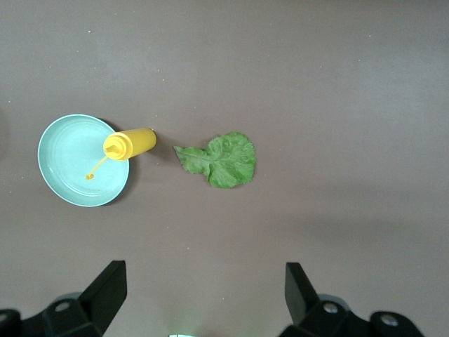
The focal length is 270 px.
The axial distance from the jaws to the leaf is 15.9 in.
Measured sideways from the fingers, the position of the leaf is 0.6 in to the right.
